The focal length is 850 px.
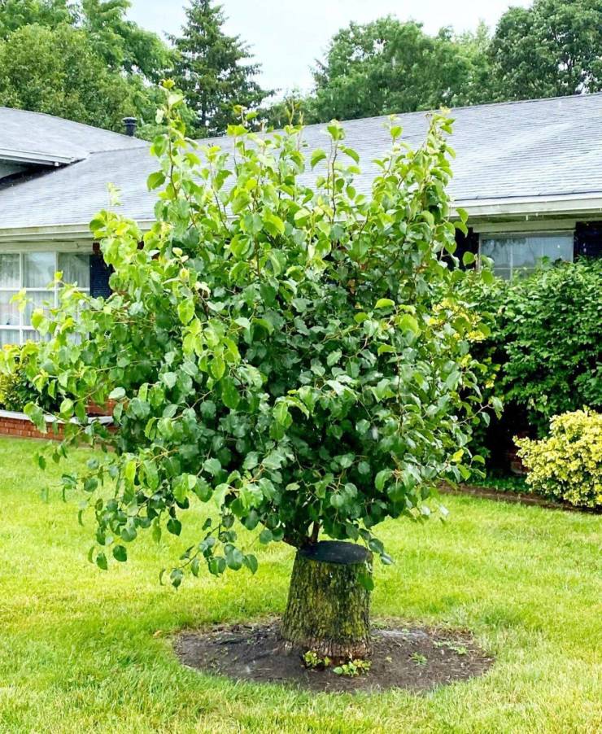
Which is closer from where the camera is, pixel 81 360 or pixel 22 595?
pixel 81 360

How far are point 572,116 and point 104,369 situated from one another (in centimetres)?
986

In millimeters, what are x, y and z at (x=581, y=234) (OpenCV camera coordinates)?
(2950, -1392, 8930)

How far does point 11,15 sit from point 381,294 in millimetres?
35598

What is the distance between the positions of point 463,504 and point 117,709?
4578 millimetres

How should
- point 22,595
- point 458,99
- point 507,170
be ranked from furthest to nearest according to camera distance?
1. point 458,99
2. point 507,170
3. point 22,595

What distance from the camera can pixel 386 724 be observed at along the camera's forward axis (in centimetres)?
334

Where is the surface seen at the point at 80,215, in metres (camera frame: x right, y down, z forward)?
(-3.19, -2.20, 12.31)

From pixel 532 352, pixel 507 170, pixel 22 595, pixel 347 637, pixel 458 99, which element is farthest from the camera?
pixel 458 99

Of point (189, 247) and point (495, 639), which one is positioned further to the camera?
point (495, 639)

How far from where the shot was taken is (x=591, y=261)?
835cm

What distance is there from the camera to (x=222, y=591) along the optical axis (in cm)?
497

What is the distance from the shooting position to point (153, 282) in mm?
3270

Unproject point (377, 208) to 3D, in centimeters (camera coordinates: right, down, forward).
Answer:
(32, -67, 359)

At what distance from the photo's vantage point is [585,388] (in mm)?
7641

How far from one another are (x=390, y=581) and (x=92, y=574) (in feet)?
6.10

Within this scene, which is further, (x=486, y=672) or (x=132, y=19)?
(x=132, y=19)

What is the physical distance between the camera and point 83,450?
10.1m

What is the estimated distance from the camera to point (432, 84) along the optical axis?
3525 cm

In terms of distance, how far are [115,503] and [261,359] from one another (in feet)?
2.80

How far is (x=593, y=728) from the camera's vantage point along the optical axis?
3273mm

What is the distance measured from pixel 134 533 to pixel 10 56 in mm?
27496

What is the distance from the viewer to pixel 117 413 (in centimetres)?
354
